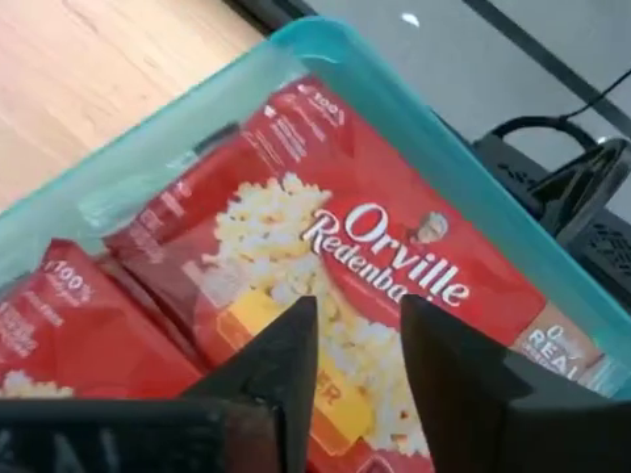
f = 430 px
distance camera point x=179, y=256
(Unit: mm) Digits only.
151
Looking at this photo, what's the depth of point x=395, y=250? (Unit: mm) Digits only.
165
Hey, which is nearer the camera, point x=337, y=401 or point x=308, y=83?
point x=337, y=401
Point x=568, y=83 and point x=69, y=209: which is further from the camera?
point x=568, y=83
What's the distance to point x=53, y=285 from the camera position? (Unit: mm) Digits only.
138
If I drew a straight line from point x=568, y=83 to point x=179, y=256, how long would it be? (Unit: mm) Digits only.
1639
